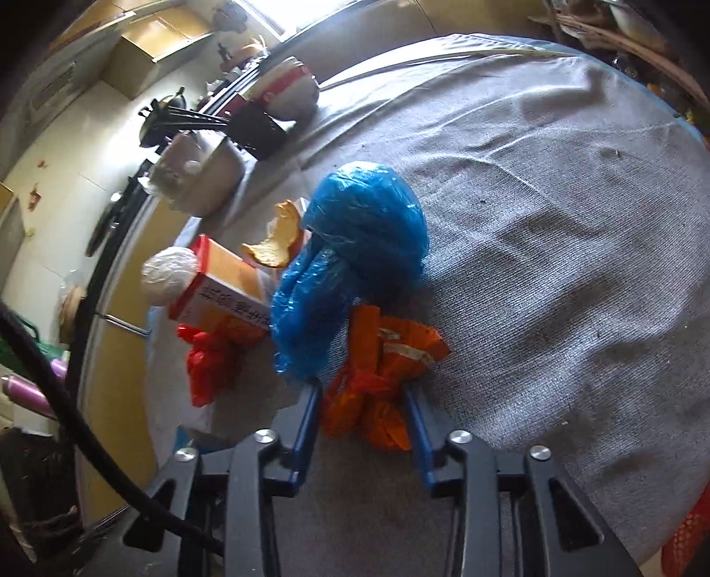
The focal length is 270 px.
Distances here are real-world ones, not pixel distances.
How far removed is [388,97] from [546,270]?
0.30m

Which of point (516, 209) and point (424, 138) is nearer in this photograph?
point (516, 209)

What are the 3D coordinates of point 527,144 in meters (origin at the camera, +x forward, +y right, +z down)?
(0.145, 0.124, -0.124)

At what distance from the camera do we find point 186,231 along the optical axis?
0.51 meters

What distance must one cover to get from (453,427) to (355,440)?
0.240ft

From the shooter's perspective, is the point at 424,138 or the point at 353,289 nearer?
the point at 353,289

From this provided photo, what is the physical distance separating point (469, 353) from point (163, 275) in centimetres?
18.2

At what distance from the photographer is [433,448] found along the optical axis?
74 millimetres

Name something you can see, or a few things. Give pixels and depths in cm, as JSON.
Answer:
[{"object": "crumpled orange wrapper", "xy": [381, 381], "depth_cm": 12.0}, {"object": "orange peel", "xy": [278, 242], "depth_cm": 19.5}, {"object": "blue plastic bag", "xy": [355, 248], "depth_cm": 12.3}]

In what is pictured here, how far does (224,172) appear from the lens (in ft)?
1.28

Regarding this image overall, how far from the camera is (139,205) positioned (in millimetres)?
502

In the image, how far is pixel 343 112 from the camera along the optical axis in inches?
12.55

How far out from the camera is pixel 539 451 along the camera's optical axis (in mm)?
64

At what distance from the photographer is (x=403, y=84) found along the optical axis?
0.27 m

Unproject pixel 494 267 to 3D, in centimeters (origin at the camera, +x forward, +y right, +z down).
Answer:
(13.4, 7.3, -2.5)

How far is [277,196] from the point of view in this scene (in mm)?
305

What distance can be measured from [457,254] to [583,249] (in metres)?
0.08

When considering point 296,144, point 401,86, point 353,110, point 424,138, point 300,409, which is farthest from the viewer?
point 296,144
